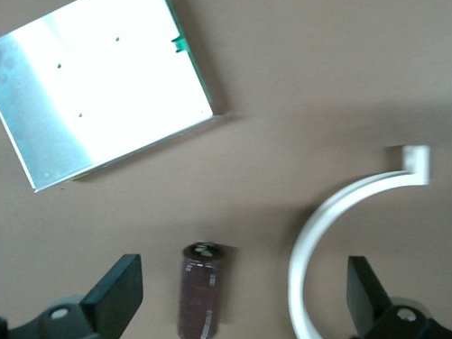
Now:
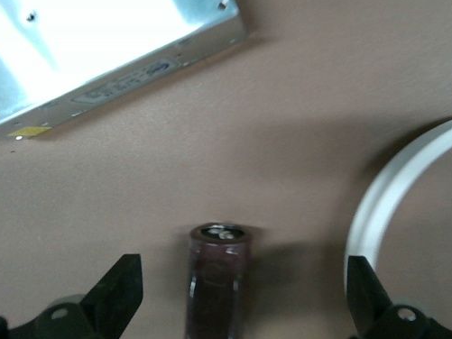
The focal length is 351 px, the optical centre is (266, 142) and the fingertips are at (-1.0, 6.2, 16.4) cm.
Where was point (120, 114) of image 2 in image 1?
[137, 165]
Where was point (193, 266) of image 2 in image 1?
[183, 274]
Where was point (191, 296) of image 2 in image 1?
[182, 294]
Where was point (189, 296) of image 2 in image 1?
[181, 294]
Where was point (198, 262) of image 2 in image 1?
[186, 272]
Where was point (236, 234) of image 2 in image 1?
[214, 253]
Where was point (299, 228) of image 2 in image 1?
[257, 248]
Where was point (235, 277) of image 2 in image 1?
[212, 283]
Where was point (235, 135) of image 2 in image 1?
[216, 181]
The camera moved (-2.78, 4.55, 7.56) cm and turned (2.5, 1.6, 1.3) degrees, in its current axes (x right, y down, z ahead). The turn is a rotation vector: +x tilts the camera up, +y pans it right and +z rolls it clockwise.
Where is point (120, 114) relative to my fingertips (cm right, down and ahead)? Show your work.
In image 1: (137, 165)
Lens distortion: small
Without the rotation = (137, 165) rotated by (-2.5, -1.6, -1.3) degrees = (126, 184)
Disparity in y = 184 - 114 = 70 px
Pixels from centre = 184 - 142 = 42 px
Depth = (focal length * move down - pixels from centre * move ahead) / disparity = (351 * 4.55 - 42 * 7.56) / 70 = (1597.05 - 317.52) / 70 = 1279.53 / 70 = 18.3 cm
Right of the camera = (x - centre x) * depth / focal length = (120 - 266) * 18.3 / 351 = -7.6 cm
Down from the camera = (y - centre y) * depth / focal length = (114 - 142) * 18.3 / 351 = -1.5 cm
From the fingertips = (right, down, depth) - fingertips = (-7.6, -1.5, 18.3) - (-1.0, 6.2, 16.4) = (-6.6, -7.7, 1.9) cm
Between the fingers? no
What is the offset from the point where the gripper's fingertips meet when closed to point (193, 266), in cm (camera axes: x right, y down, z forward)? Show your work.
In image 1: (183, 274)
Lens distortion: small
Without the rotation = (183, 274) rotated by (-2.5, -1.6, -1.3) degrees = (174, 295)
Disparity in y = 295 - 266 = 29 px
Pixels from centre = 295 - 142 = 153 px
Depth = (focal length * move down - pixels from centre * move ahead) / disparity = (351 * 4.55 - 153 * 7.56) / 29 = (1597.05 - 1156.68) / 29 = 440.37 / 29 = 15.2 cm
Right of the camera = (x - centre x) * depth / focal length = (193 - 266) * 15.2 / 351 = -3.2 cm
Down from the camera = (y - centre y) * depth / focal length = (266 - 142) * 15.2 / 351 = 5.4 cm
From the fingertips = (right, down, depth) - fingertips = (-3.2, 5.4, 15.2) - (-1.0, 6.2, 16.4) = (-2.2, -0.8, -1.2) cm
Between the fingers? maybe
